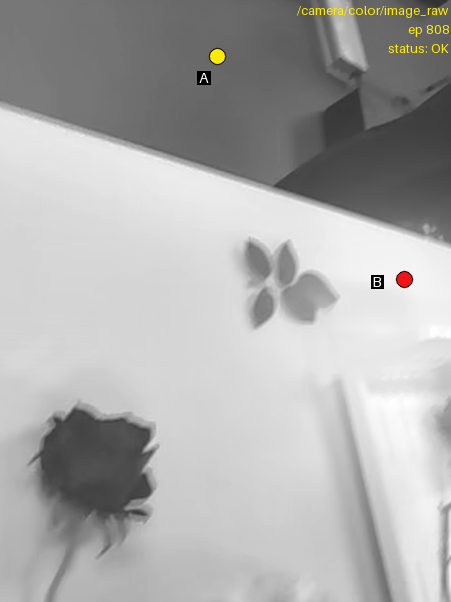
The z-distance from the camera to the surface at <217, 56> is 2.08 m.
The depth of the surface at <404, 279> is 0.89 m.
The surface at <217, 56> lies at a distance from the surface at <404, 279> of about 1.45 m.
